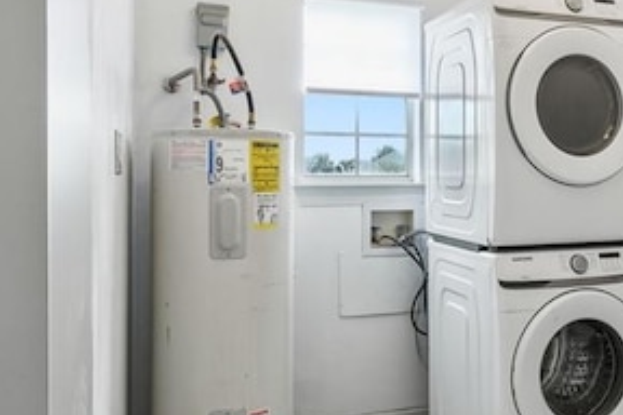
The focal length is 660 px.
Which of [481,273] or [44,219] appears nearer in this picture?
[44,219]

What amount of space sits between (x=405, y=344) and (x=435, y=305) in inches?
17.2

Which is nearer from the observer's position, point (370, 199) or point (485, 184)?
point (485, 184)

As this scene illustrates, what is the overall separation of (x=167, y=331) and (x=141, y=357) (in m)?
0.59

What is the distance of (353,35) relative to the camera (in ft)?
9.69

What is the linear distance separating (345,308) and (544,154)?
1198 millimetres

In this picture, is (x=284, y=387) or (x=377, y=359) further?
(x=377, y=359)

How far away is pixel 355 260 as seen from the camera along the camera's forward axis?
2.95 meters

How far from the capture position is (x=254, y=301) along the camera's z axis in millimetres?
2270

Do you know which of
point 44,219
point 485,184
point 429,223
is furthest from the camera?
point 429,223

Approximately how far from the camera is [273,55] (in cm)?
286

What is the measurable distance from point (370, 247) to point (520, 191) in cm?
95

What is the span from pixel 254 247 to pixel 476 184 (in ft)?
2.61

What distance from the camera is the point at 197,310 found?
225 cm

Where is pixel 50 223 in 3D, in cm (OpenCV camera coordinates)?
(-28, 2, 81)

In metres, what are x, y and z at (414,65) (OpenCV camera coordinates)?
(0.49, -0.66, 3.01)

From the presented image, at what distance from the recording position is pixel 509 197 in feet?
7.04

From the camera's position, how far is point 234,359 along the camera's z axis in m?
2.26

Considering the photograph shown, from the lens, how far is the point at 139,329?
2.78m

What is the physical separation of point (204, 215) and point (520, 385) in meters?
1.18

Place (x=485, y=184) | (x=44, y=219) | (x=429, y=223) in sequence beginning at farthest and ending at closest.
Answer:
(x=429, y=223)
(x=485, y=184)
(x=44, y=219)

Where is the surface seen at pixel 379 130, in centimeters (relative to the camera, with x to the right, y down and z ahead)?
(33, -36, 303)

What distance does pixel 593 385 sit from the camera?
90.5 inches
